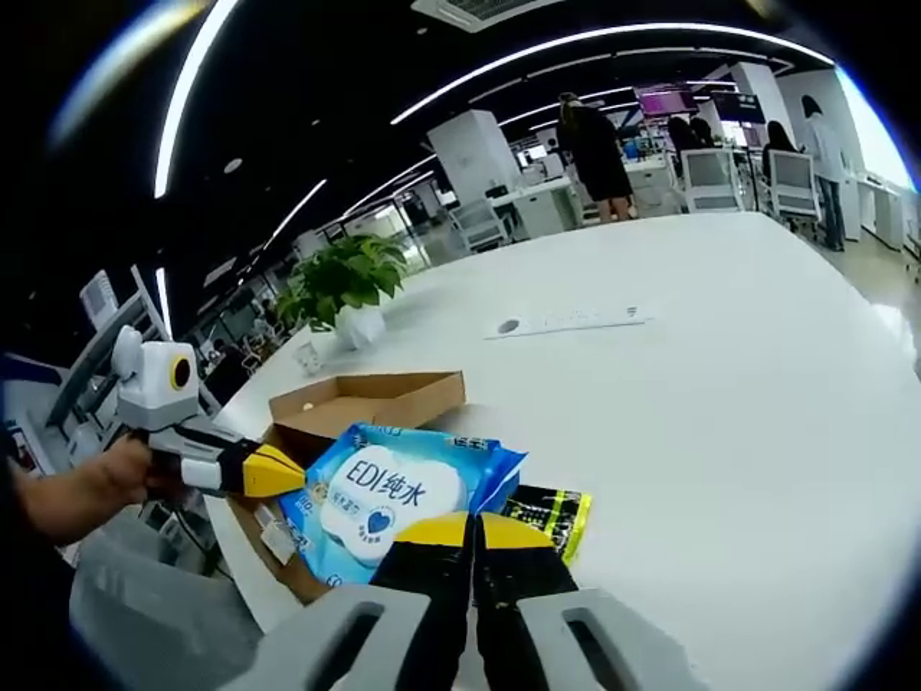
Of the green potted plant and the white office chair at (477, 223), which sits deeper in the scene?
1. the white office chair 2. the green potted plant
1. the white office chair
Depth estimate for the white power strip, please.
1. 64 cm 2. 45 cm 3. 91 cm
2. 45 cm
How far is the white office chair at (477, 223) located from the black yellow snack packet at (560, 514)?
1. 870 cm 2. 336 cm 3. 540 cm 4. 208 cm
2. 336 cm
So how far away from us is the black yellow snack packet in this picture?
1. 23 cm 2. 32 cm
1. 23 cm
